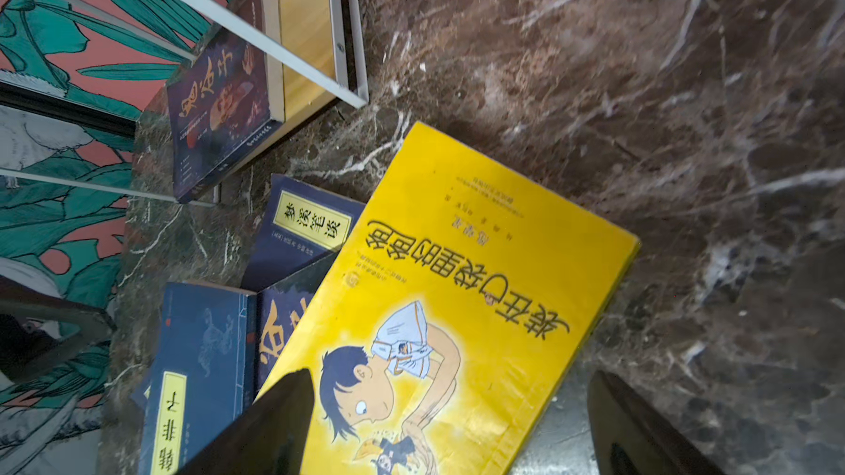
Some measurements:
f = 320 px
left or right: which way does the navy book at column 311, row 217 go to reach the yellow cover at column 465, row 290?
=> Right.
Which sideways direction, as seen in the image, moves the gripper away from the dark book at column 224, row 96?
=> Right.
Is the yellow cover at column 465, row 290 at a smaller or larger distance from the camera than the navy book at column 311, row 217? Say closer or farther.
=> Closer.
Does the dark book at column 224, row 96 need to move down or up in the image so that it reaches the yellow cover at column 465, row 290?
=> Down.
In camera depth, does carrying the yellow cover at column 465, row 290 to the dark book at column 224, row 96 take it farther from the lens or closer to the lens?
=> Farther.
